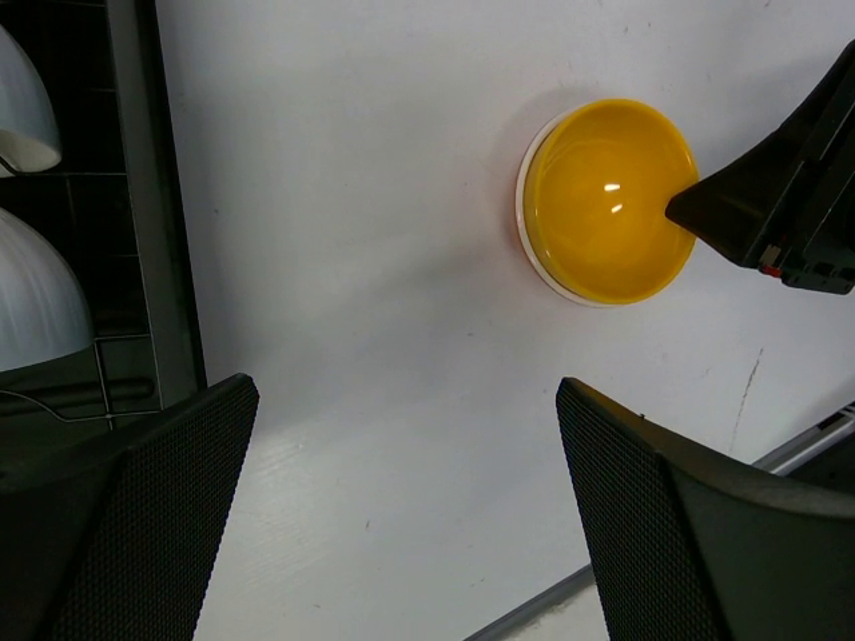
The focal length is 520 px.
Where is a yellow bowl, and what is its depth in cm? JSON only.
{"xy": [604, 167], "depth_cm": 31.7}
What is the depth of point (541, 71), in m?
0.339
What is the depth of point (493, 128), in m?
0.333
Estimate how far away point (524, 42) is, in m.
0.334
